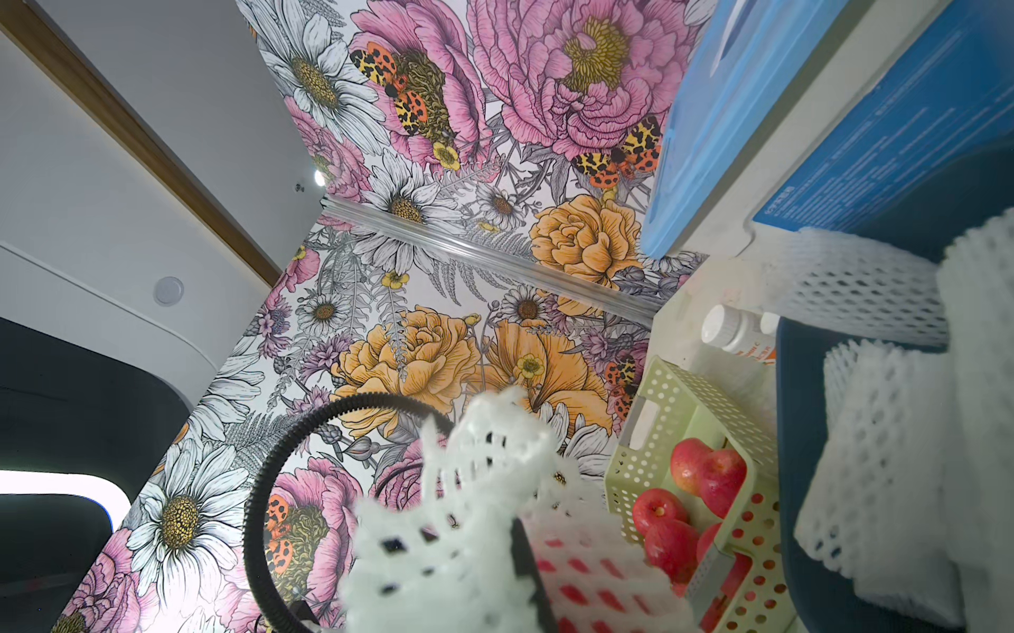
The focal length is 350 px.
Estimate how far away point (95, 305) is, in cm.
146.3
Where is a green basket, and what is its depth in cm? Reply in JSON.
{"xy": [628, 476], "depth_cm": 54.4}
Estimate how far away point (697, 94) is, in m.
0.31
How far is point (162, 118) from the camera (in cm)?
156.5
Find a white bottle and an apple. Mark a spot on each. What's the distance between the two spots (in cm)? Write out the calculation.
White bottle: at (730, 331), depth ~ 35.3 cm
Apple: at (656, 506), depth ~ 43.7 cm
Offset across the image ~ 20.5 cm
Depth offset = 43.7 - 35.3 = 8.4 cm
Total distance = sqrt(offset across the image**2 + depth offset**2) = sqrt(20.5**2 + 8.4**2) = 22.2 cm
